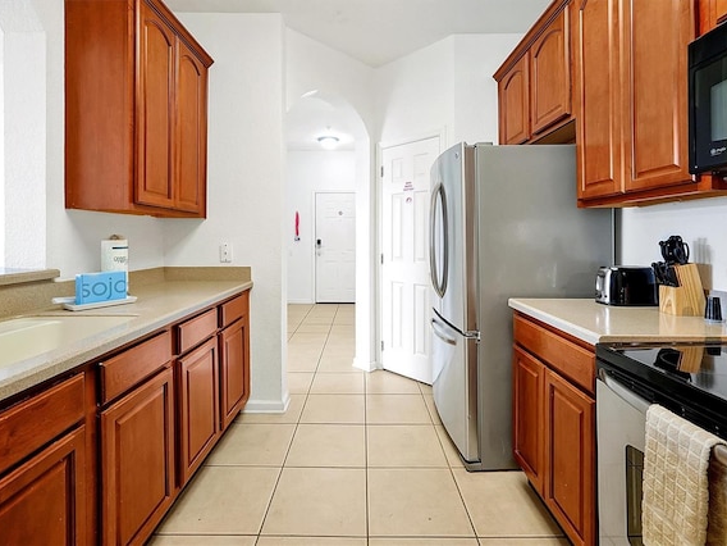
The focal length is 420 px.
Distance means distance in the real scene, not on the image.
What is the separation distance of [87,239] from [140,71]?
0.86 metres

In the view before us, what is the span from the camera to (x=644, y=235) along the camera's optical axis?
80.1 inches

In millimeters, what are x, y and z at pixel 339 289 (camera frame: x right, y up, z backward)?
(-442, -300, -7819)

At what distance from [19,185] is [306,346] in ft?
10.7

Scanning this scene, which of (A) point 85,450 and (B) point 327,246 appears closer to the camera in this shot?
(A) point 85,450

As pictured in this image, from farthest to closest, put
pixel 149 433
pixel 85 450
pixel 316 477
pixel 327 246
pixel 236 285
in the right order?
pixel 327 246 → pixel 236 285 → pixel 316 477 → pixel 149 433 → pixel 85 450

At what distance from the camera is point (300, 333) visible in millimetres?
5318

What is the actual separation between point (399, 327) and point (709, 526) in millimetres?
2938

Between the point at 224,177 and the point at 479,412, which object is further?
the point at 224,177

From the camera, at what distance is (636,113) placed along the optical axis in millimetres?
1611

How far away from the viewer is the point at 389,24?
122 inches

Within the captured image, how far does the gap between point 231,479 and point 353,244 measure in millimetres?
5978

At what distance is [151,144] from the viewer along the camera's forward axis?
2124 mm

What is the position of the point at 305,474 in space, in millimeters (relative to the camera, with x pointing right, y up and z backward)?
(-295, -1022, -2124)

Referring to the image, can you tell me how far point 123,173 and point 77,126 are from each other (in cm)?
30

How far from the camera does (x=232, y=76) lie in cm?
286

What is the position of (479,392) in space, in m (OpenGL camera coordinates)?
(0.60, -0.62, -2.18)

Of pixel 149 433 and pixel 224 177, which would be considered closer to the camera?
pixel 149 433

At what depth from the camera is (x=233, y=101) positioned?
2.86 meters

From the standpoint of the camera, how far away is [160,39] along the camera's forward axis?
2.19m

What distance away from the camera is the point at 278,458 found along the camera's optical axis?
2.29m

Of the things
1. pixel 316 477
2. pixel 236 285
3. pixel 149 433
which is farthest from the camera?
pixel 236 285
